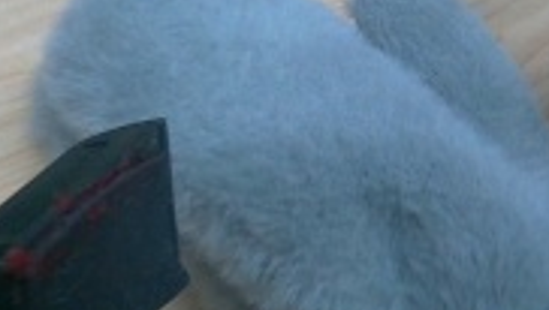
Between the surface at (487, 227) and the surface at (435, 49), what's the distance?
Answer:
From the surface at (487, 227) to the surface at (435, 49) it is 0.060 metres.
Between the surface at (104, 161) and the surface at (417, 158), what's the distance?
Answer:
From the surface at (104, 161) to the surface at (417, 158) it is 0.077 metres.
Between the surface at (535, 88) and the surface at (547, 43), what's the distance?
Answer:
From the surface at (535, 88) to the surface at (547, 43) it is 0.032 metres.
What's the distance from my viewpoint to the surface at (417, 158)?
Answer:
Looking through the camera, the surface at (417, 158) is about 0.142 metres away.
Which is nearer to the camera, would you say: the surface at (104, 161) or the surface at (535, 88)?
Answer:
Checking the surface at (104, 161) against the surface at (535, 88), the one with less depth is the surface at (104, 161).
